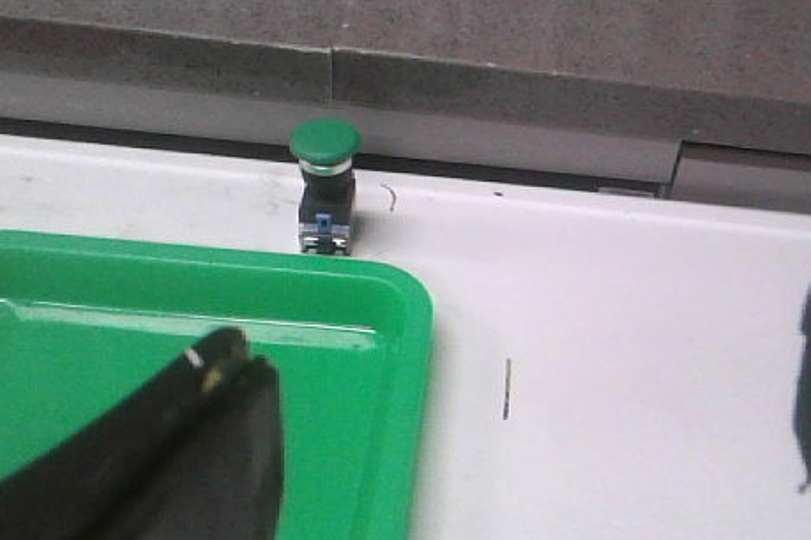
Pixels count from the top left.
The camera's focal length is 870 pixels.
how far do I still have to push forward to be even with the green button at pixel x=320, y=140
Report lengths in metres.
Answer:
0.353 m
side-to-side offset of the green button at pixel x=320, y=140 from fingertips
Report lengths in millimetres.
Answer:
Left 113 mm
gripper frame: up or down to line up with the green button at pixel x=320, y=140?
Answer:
Down
